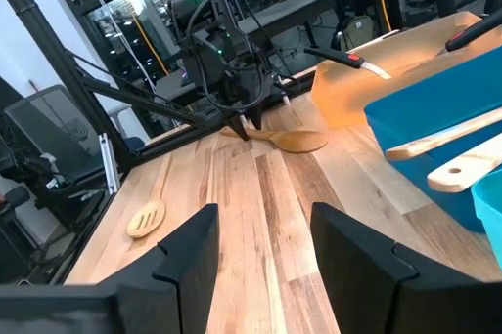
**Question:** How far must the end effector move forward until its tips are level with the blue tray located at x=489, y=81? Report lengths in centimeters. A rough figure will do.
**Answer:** 29 centimeters.

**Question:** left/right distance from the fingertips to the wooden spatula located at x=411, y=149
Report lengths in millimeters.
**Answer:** 116 millimeters to the right.

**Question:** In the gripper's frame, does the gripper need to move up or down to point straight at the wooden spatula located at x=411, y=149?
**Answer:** Down.

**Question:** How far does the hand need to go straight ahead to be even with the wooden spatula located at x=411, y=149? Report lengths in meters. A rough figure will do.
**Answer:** 0.13 meters.

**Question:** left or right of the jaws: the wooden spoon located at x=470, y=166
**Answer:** Right.

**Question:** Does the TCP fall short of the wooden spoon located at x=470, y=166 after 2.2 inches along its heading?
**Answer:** Yep.

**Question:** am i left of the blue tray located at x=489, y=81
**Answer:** Yep.

